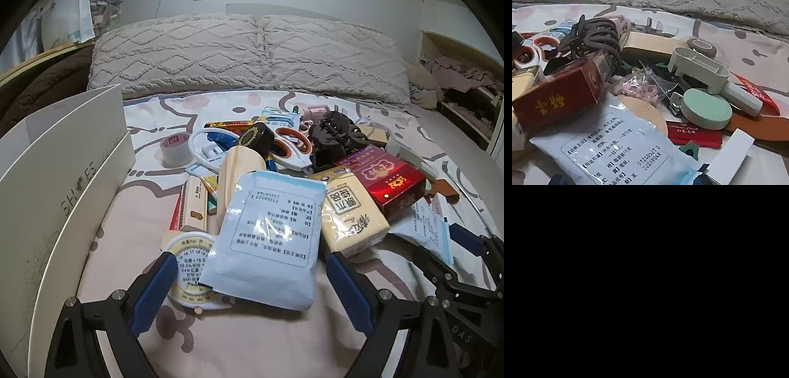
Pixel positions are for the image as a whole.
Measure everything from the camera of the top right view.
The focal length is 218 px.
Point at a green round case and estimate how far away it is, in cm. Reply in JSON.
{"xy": [706, 108], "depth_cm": 18.4}
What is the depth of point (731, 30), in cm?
37.5
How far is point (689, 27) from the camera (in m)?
0.364
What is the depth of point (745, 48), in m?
0.356
